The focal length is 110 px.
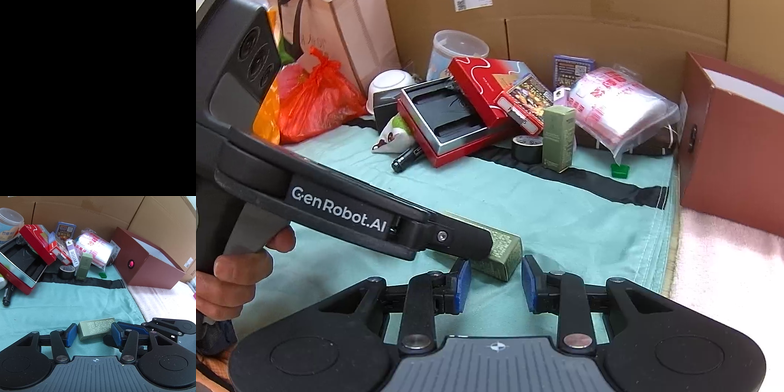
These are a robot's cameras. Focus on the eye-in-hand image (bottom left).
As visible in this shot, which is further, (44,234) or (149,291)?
(149,291)

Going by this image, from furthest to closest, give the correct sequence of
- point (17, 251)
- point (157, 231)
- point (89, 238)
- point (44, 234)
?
point (157, 231) > point (89, 238) > point (44, 234) > point (17, 251)

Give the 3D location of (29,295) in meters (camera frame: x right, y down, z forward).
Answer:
(-0.122, 0.002, 0.176)

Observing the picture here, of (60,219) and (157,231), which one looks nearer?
(60,219)

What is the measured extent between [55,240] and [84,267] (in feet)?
0.290

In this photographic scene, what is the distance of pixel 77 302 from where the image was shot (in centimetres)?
20.7

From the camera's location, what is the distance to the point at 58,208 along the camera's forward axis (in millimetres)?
250

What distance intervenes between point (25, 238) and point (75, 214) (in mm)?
199

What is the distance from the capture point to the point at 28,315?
15.0 cm

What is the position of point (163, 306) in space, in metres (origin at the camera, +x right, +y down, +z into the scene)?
(0.208, 0.038, 0.308)

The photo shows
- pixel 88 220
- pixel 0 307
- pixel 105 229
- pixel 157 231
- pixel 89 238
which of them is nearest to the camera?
pixel 0 307

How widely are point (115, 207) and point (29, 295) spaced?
0.366 meters

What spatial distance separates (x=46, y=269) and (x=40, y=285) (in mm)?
55

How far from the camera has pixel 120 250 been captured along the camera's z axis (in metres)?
0.328

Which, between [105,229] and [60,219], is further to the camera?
[105,229]

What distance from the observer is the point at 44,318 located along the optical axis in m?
0.159

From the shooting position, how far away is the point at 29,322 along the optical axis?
0.143 meters

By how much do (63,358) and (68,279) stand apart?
0.657 ft

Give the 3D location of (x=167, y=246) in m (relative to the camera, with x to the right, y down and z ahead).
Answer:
(0.364, -0.250, 0.468)

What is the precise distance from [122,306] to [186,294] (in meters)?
0.569

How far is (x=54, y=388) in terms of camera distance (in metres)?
0.035

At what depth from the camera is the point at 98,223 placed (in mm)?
329

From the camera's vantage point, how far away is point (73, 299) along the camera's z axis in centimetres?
20.9
